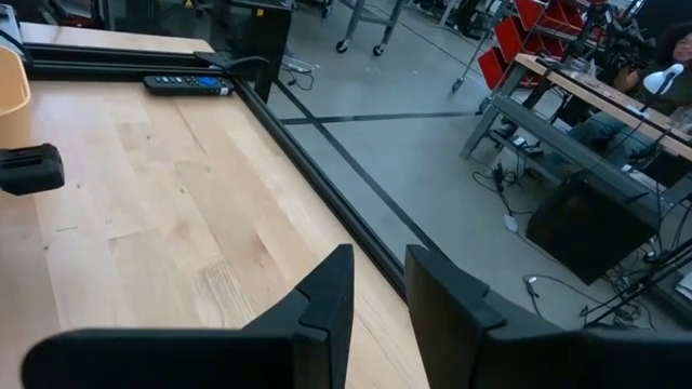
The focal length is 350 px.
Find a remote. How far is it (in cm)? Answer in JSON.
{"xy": [164, 85], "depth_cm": 53.4}
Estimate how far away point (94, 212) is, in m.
0.35
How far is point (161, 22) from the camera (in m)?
2.02
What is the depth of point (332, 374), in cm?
6.0
